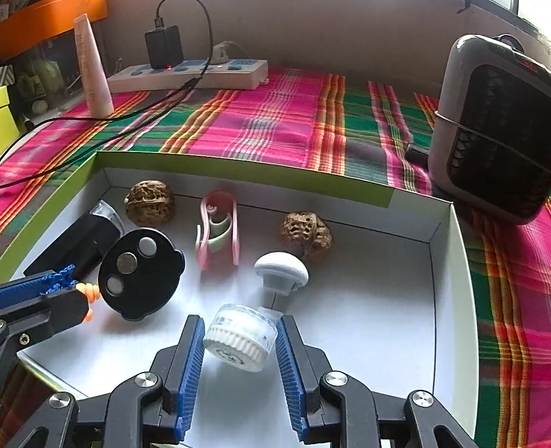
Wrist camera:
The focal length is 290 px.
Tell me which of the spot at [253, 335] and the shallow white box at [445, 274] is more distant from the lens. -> The shallow white box at [445, 274]
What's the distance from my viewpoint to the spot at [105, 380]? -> 0.104 metres
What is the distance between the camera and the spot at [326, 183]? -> 0.161 metres
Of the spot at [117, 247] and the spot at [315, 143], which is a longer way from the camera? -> The spot at [315, 143]
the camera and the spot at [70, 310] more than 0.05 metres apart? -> Yep
